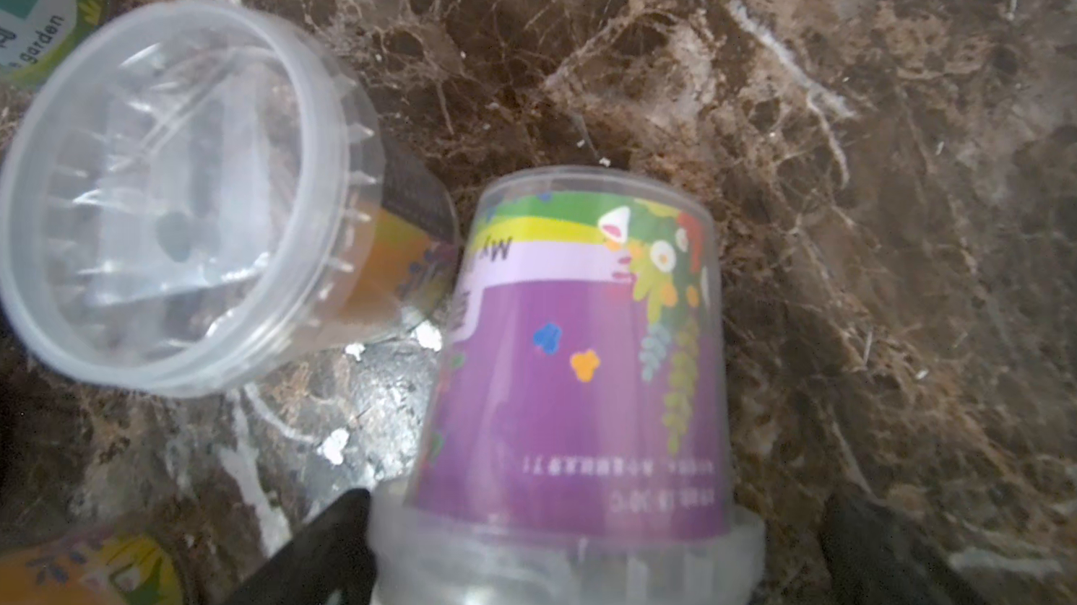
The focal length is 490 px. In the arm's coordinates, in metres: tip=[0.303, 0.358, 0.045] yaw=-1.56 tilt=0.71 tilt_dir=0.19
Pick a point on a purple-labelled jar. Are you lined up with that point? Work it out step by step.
Purple-labelled jar: pixel (566, 388)
Spot straight below the gripper: (621, 474)
Offset right in the picture: about -0.003 m
Offset up in the picture: about 0.023 m
Picture right, in the arm's axes = (cos(yaw), sin(yaw)) = (cos(-1.56), sin(-1.56)) = (0.011, -1.000)
Picture up, in the arm's axes = (-sin(yaw), cos(yaw)) = (1.000, 0.011)
Move = offset right * picture right + offset up * picture up = -0.003 * (0.011, -1.000) + 0.023 * (1.000, 0.011) = (0.023, 0.003) m
New position = tip + move = (0.303, 0.358) + (0.023, 0.003) = (0.326, 0.361) m
Distance to move = sqrt(0.023^2 + 0.003^2) = 0.023 m
Lined up (within 0.02 m)? 0.023 >= 0.02, so no
